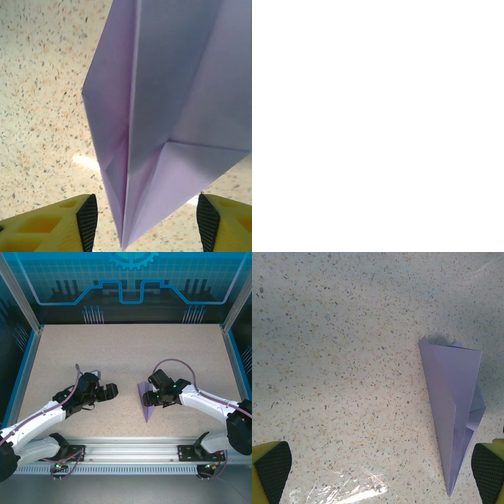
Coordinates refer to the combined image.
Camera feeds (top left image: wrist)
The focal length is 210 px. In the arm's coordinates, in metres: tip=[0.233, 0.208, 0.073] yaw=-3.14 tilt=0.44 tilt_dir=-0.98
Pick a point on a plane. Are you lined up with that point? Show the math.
Plane: pixel (169, 105)
Where the gripper would land: (166, 170)
Offset right in the picture ≈ 0.003 m
Offset up in the picture ≈ 0.045 m
Picture right, in the arm's axes = (cos(yaw), sin(yaw)) = (cos(-3.14), sin(-3.14)) = (-1.000, -0.002)
Picture up, in the arm's axes = (-sin(yaw), cos(yaw)) = (0.002, -1.000)
Move = offset right × picture right + offset up × picture up = 0.003 × (-1.000, -0.002) + 0.045 × (0.002, -1.000) = (-0.003, -0.045) m
Target = tip + move = (0.233, 0.208) + (-0.003, -0.045) = (0.230, 0.163) m
Distance to move = √((-0.003)² + (-0.045)²) = 0.045 m
Lined up (within 0.02 m)? 0.045 ≥ 0.02, so no
